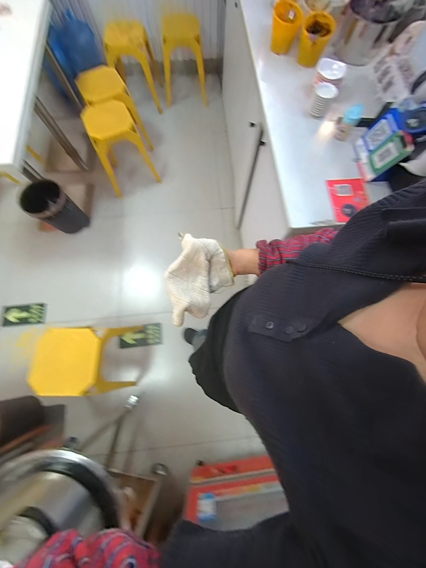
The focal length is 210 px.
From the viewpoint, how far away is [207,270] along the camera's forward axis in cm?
45.6

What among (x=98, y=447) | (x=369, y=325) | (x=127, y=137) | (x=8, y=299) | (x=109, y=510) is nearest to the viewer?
(x=369, y=325)

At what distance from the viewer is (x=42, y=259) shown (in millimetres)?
1539

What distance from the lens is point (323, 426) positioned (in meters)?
0.150

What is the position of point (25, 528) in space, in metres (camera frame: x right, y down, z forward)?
(-0.440, 0.574, 0.482)

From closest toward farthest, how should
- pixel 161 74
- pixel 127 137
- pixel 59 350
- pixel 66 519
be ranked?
pixel 66 519, pixel 59 350, pixel 127 137, pixel 161 74

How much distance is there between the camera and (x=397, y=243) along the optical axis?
165mm

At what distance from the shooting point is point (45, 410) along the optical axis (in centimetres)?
129.2

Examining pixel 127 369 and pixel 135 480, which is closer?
pixel 135 480

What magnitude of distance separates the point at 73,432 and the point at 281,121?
1.920 meters

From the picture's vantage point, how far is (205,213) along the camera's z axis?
170.2cm

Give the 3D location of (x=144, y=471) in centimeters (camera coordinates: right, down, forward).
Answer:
(-39.6, 109.1, 119.6)

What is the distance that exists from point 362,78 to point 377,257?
1097mm

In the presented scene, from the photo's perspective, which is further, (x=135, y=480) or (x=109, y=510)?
(x=135, y=480)

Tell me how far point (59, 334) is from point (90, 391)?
12.51 inches

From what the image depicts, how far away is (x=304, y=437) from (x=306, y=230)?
599 mm

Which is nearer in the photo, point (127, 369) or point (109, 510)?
point (109, 510)

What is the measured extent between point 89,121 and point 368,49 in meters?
1.435

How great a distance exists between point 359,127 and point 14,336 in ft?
7.165

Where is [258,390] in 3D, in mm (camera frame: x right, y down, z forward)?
(45, 107, 207)

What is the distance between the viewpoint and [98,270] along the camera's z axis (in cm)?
159.4

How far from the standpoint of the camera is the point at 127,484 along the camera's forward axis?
1.021 metres

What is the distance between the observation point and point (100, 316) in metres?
1.508
